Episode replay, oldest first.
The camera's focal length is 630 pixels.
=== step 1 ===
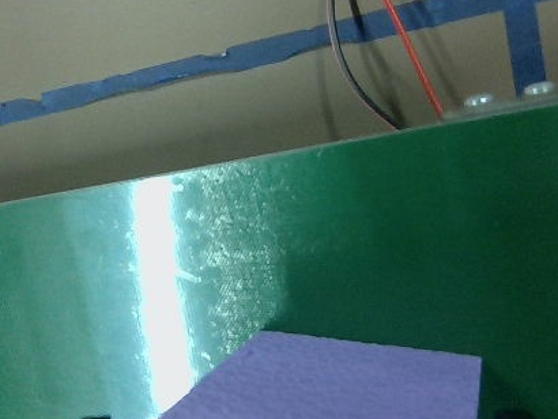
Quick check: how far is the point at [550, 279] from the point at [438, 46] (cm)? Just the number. 9.8
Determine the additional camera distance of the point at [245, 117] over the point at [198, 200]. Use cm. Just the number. 6.2
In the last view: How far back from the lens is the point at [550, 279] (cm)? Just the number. 15.7
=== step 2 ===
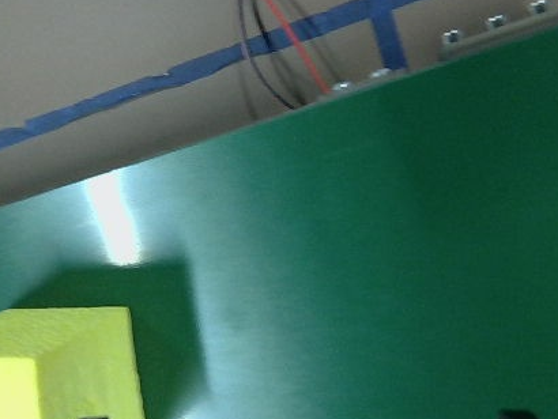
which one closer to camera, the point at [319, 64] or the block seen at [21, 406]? block seen at [21, 406]
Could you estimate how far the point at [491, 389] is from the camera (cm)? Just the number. 22.5
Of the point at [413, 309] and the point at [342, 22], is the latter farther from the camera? Yes.
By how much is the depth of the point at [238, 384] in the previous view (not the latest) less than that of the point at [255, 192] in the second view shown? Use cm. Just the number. 8.7
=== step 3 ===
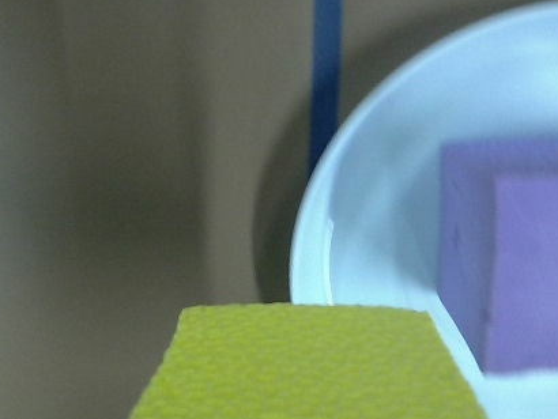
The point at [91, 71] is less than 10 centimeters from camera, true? No.
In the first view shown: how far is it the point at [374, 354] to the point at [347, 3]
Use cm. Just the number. 12.8
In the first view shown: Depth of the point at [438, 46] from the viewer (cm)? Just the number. 22.1
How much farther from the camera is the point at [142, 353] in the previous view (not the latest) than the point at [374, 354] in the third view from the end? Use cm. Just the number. 9.2
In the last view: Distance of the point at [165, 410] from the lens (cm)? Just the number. 10.8
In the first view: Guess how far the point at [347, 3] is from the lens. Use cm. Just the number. 22.8
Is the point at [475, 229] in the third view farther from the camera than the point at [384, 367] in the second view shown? No.
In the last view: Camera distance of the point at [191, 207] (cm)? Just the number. 24.1
